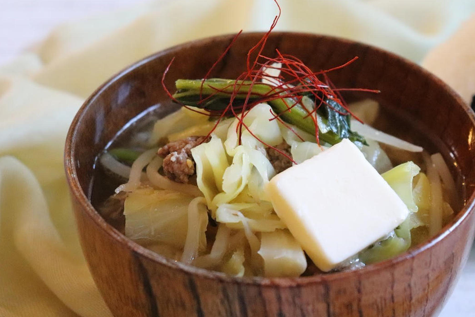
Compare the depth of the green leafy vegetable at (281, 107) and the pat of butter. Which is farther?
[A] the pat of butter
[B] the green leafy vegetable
[B] the green leafy vegetable
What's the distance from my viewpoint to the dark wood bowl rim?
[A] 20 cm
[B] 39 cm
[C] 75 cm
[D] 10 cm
[A] 20 cm
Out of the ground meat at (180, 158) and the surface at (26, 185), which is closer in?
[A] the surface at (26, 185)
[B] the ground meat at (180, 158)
[B] the ground meat at (180, 158)
